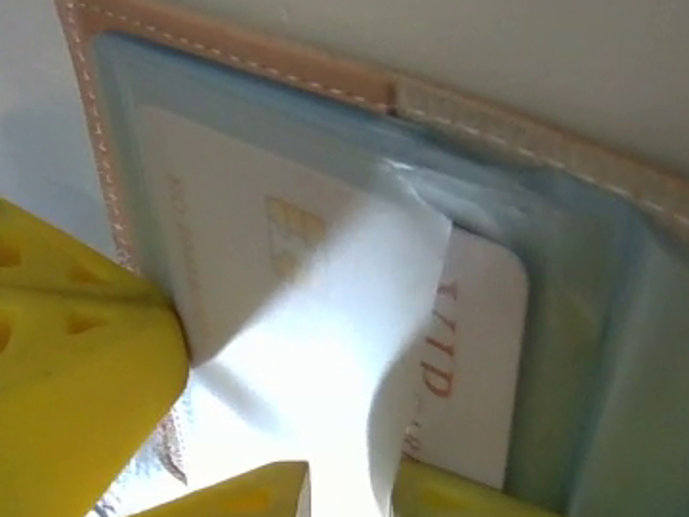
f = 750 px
In terms of depth, which comes first from the camera: pixel <123, 460> or pixel <525, 77>?
Answer: Pixel <525, 77>.
In terms of depth, which comes first from the camera: pixel <483, 176> or pixel <100, 285>?
Answer: Pixel <483, 176>.
In terms of depth, which comes first from the camera: pixel <495, 208> or pixel <235, 248>?
Answer: Pixel <495, 208>.
Let me check the distance from pixel <525, 77> to pixel <123, 460>. [inches]
Answer: ~3.2 inches
What's the distance from my viewpoint to pixel <403, 382>? [inches]
Answer: Roughly 3.3 inches.
